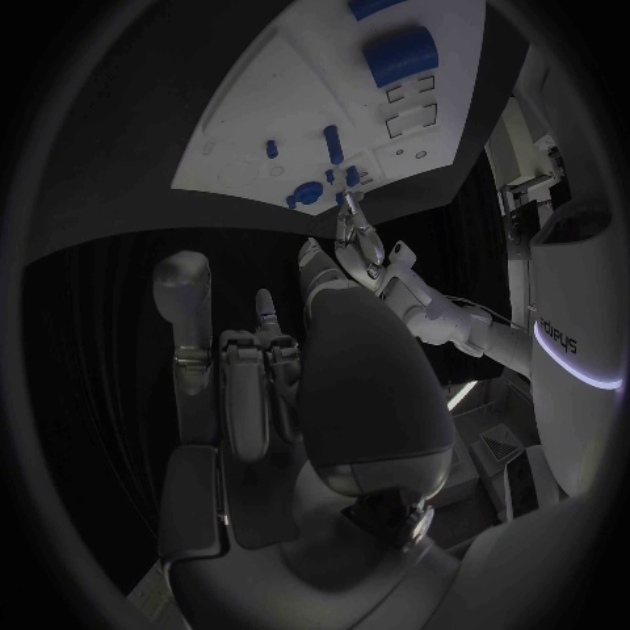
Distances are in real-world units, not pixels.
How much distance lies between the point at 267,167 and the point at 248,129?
3.66 inches

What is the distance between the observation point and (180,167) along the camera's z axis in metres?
0.17

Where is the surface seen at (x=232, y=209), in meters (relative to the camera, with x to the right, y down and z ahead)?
(-0.165, -0.179, 0.331)

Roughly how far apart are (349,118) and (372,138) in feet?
0.21

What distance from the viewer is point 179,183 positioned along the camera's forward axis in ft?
0.62

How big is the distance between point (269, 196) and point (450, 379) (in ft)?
5.31

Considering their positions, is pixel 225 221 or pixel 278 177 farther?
pixel 225 221

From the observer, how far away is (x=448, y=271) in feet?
3.54

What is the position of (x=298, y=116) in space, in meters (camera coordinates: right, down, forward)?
(-0.013, -0.171, 0.144)

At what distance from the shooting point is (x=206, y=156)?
0.557ft

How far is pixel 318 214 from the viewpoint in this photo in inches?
19.61

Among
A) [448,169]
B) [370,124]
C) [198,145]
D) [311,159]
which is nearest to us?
[198,145]

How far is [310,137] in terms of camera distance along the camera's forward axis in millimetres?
180

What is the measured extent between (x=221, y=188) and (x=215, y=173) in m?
0.04

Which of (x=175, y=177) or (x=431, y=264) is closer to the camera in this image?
(x=175, y=177)

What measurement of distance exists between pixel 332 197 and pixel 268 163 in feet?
0.72

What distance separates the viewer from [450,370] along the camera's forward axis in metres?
1.14

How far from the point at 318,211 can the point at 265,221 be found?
14.8 cm

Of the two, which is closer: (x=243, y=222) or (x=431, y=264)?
(x=243, y=222)

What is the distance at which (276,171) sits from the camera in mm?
250

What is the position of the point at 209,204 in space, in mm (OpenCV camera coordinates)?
(-193, -169, 281)

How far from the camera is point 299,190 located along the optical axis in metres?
0.32

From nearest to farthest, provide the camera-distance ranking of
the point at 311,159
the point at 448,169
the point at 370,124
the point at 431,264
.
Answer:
the point at 370,124, the point at 311,159, the point at 448,169, the point at 431,264
